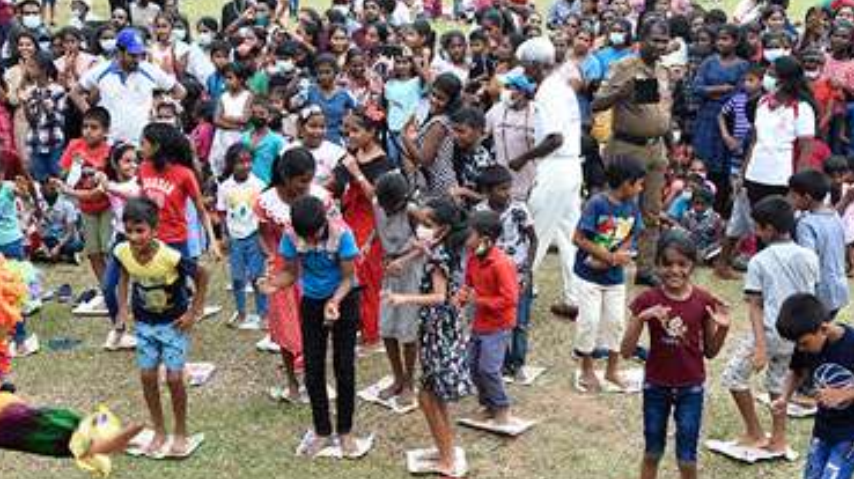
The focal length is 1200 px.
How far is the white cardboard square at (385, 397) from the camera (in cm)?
828.9
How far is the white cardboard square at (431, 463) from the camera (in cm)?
723.4
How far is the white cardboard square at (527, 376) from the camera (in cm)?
855.5
